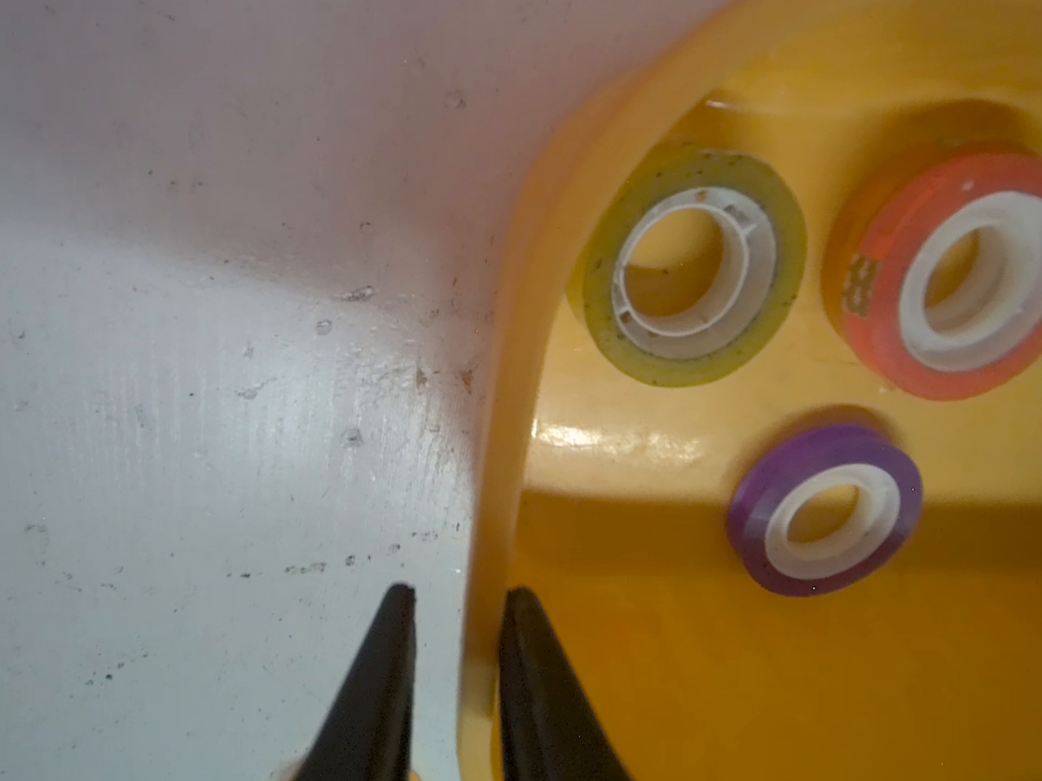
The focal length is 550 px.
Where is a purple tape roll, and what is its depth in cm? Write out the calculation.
Location: (835, 454)
Edge pixels: (741, 559), (909, 458)
Span in pixels = √((909 - 741)² + (559 - 458)²) = 196 px
Actual span ≈ 5.3 cm
Distance from the camera = focal length · actual span / span in pixels = 550 · 5.3 / 196 = 14.9 cm
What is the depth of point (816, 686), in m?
0.149
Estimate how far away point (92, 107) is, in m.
0.113
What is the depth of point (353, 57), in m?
0.114
